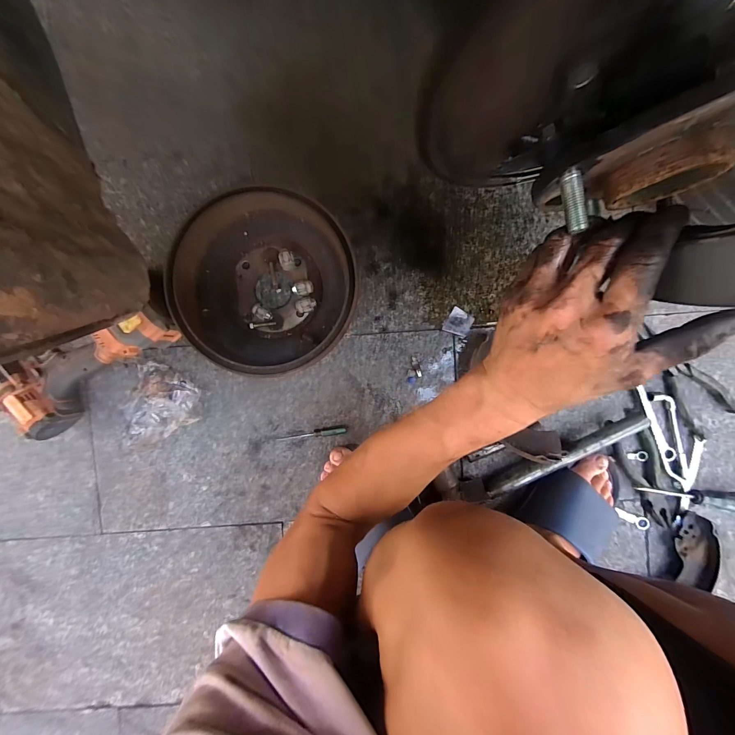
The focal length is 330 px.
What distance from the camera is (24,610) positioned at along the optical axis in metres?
0.536

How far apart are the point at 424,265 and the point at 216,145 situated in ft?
1.251

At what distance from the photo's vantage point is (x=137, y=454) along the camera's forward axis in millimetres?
523

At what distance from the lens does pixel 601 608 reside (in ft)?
0.435

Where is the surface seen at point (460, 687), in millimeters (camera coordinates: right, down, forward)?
(37, 126, 129)

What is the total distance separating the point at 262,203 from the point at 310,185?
0.080 metres

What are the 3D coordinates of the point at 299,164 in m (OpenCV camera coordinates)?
(-0.107, -0.318, 0.512)

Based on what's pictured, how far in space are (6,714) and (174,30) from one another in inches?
44.11

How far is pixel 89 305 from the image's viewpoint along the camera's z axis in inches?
7.71

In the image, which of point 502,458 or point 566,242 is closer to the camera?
point 566,242

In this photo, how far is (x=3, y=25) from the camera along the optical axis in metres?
0.182

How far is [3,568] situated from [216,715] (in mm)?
643

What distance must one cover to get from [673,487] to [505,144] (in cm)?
60.6

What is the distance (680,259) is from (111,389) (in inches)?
27.21

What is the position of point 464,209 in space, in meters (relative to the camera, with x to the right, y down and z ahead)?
(0.155, -0.252, 0.523)

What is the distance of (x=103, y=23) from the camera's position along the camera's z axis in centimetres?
49.8

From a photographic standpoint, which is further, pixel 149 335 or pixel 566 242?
pixel 149 335

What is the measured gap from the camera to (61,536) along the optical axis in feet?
1.746

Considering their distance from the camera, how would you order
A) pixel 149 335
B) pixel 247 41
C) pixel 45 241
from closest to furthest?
pixel 45 241, pixel 149 335, pixel 247 41

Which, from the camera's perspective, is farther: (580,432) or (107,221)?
(580,432)

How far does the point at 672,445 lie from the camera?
0.530m

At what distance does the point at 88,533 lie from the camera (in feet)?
1.759

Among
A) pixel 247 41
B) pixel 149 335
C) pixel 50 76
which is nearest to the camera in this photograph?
pixel 50 76
